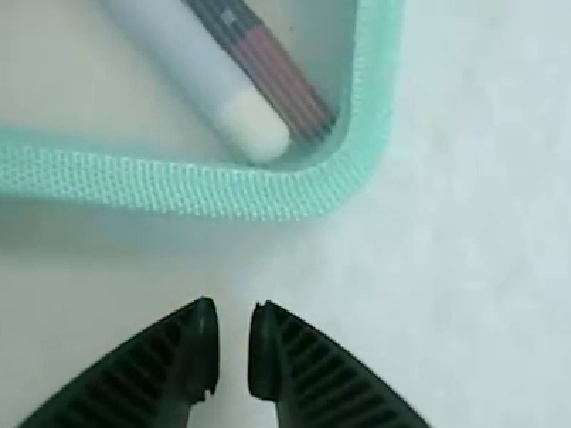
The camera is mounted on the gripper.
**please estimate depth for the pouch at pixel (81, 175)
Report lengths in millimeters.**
146 mm.

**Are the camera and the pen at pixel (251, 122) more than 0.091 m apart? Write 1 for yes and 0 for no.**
1

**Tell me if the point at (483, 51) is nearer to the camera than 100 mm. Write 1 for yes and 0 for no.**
0

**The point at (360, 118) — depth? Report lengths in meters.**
0.156 m.

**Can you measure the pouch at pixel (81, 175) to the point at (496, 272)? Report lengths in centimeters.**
10.6 cm.

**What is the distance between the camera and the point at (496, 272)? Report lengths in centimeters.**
16.6 cm.

